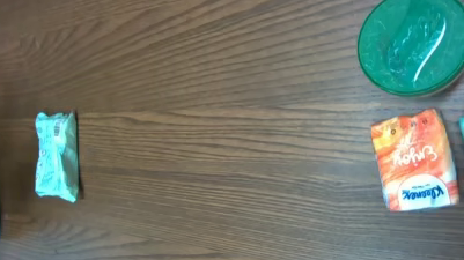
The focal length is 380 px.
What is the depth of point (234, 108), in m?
0.398
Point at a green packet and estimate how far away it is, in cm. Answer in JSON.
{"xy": [57, 168], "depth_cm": 53.0}
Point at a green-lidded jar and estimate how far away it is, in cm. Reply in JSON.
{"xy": [414, 43], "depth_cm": 23.3}
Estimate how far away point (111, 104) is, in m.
0.492
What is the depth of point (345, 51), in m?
0.333
